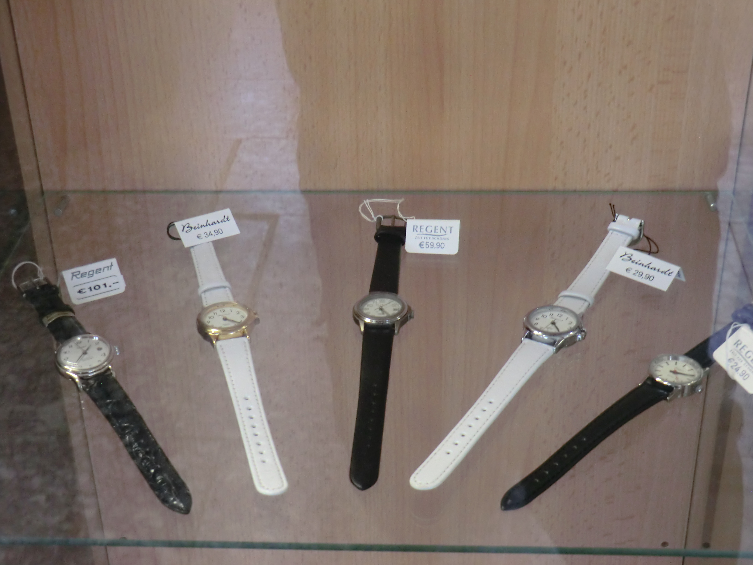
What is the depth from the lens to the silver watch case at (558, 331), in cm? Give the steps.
Edges: (525, 330), (585, 330)
Real span parallel to the image plane ≈ 2.8 cm
Span in the image = 585 − 525 = 60 px
Focal length ≈ 1190 px
Distance = focal length × real span ÷ span in the image = 1190 × 2.8 ÷ 60 = 55.5 cm
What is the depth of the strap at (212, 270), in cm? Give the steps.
Edges: (203, 243), (217, 302)
Real span parallel to the image plane ≈ 3.0 cm
Span in the image = √((217 − 203)² + (302 − 243)²) = 61 px
Distance = focal length × real span ÷ span in the image = 1190 × 3.0 ÷ 61 = 58.5 cm
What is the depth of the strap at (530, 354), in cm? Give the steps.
Edges: (642, 230), (411, 486)
Real span parallel to the image plane ≈ 15.0 cm
Span in the image = √((642 − 411)² + (486 − 230)²) = 345 px
Distance = focal length × real span ÷ span in the image = 1190 × 15.0 ÷ 345 = 51.7 cm
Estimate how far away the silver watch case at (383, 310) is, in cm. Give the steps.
Edges: (352, 313), (413, 313)
Real span parallel to the image plane ≈ 2.9 cm
Span in the image = 413 − 352 = 61 px
Distance = focal length × real span ÷ span in the image = 1190 × 2.9 ÷ 61 = 56.6 cm
